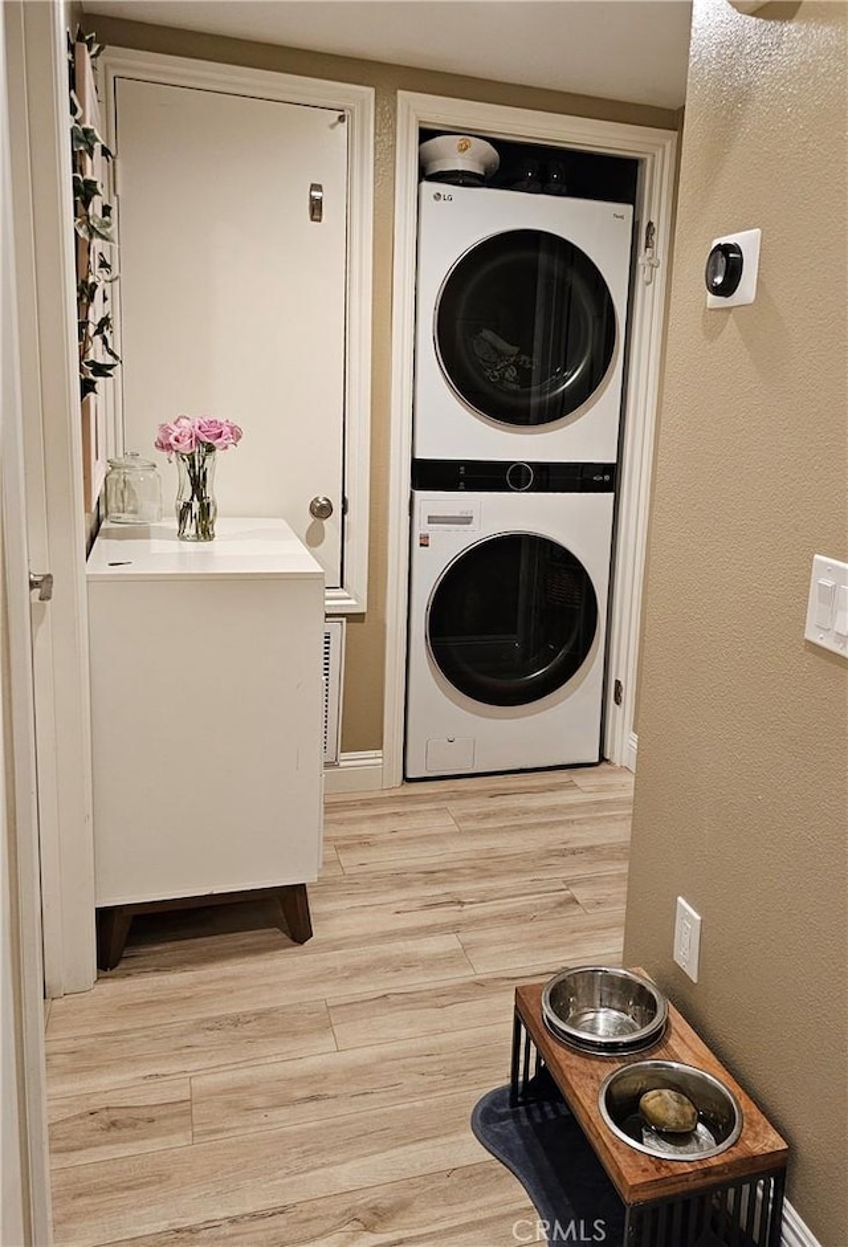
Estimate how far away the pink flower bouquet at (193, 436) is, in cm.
253.7
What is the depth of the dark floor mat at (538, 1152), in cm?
175.5
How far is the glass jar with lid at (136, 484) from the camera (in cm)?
272.4
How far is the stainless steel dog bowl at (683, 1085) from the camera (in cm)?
153.2
